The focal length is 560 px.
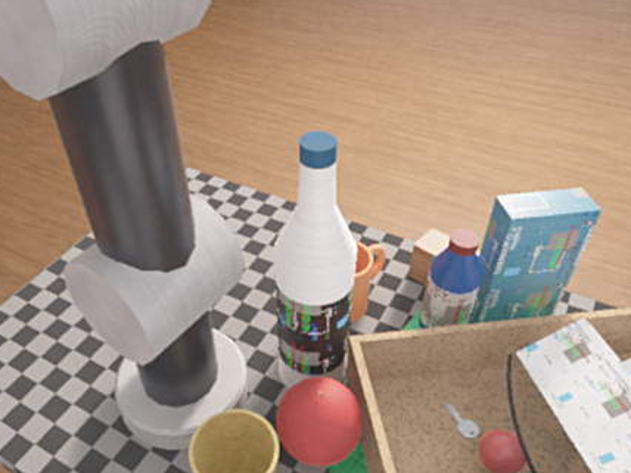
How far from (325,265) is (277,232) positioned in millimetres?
340

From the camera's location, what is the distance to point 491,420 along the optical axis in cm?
60.3

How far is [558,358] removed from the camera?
546 millimetres

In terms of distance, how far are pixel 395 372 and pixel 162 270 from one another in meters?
0.308

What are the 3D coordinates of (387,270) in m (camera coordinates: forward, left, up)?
(0.772, -0.095, -0.046)

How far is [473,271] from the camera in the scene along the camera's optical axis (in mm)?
615

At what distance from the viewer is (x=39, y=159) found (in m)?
2.574

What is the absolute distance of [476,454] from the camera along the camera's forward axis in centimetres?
57.3

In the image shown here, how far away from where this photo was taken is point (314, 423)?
0.514 meters

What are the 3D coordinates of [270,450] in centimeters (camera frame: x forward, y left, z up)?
(49.6, 4.0, -19.0)

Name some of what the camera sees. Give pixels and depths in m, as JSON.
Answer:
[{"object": "box", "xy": [531, 252], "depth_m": 0.620}, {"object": "bottle", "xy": [314, 271], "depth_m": 0.495}]

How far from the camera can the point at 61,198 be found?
2353 mm

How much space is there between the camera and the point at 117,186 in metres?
0.382
